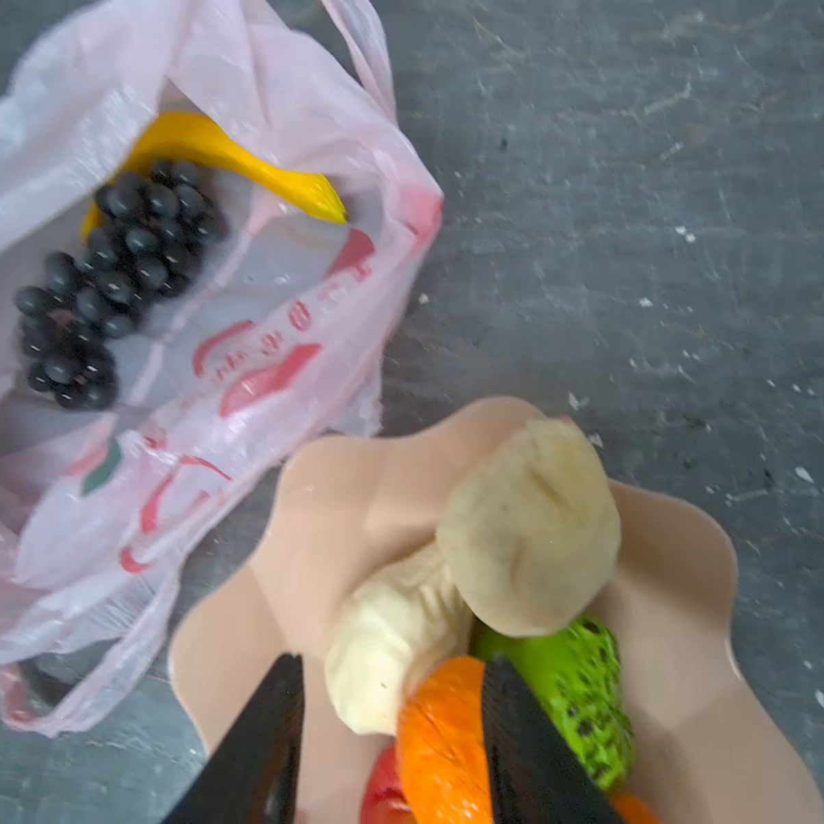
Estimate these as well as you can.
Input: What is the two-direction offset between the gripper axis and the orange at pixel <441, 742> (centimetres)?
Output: right 1.8 cm and down 7.4 cm
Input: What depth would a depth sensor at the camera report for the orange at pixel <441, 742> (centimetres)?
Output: 15.4 cm
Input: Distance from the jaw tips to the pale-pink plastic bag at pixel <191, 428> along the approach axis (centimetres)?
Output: 12.5 cm
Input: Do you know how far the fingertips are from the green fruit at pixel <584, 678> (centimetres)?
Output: 12.2 cm
